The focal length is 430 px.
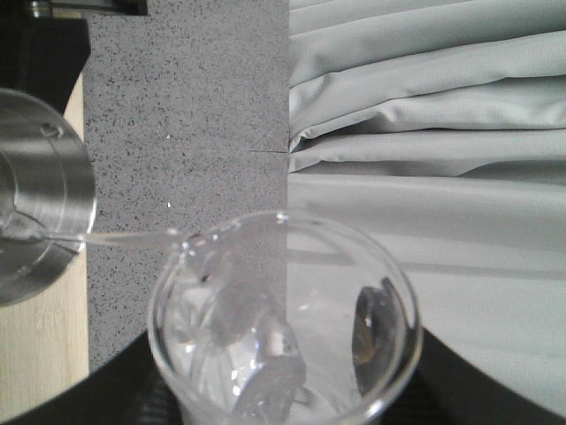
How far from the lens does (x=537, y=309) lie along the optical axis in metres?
0.50

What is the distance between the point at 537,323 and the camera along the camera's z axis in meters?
0.49

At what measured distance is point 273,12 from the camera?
1.714ft

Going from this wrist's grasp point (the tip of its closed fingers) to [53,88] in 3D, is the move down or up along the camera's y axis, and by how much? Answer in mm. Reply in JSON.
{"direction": "up", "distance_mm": 62}

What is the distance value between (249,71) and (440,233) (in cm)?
29.2

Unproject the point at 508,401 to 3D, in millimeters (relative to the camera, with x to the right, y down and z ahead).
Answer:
(34, 30, 66)

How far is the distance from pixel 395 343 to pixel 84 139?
0.27 meters

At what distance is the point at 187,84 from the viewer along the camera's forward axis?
390 millimetres

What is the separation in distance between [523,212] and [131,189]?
1.269ft

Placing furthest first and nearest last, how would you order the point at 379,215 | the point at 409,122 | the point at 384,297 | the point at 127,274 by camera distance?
1. the point at 379,215
2. the point at 409,122
3. the point at 127,274
4. the point at 384,297

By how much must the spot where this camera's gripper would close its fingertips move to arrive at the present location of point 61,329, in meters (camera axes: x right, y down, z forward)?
(-0.138, 0.045, 0.150)

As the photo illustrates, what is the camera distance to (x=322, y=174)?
0.56 metres

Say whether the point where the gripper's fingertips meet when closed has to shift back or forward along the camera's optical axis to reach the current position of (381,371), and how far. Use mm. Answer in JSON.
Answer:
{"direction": "back", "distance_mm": 24}

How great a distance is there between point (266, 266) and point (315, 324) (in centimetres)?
2.2

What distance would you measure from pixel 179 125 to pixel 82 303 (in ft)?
0.56

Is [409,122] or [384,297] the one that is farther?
[409,122]

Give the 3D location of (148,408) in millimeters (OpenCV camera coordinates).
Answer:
(-21, 32, 68)

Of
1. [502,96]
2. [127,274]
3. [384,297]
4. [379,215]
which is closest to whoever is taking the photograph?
[384,297]

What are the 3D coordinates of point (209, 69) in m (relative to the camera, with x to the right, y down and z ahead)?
(-0.074, -0.128, 0.415)

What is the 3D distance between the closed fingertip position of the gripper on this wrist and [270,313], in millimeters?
8

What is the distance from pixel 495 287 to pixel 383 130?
230 mm

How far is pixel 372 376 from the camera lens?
0.329 ft

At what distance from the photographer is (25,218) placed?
0.360 ft

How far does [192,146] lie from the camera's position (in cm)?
39.9

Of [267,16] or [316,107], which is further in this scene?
[316,107]

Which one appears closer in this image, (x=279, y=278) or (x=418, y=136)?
(x=279, y=278)

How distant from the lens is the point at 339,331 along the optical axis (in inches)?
4.43
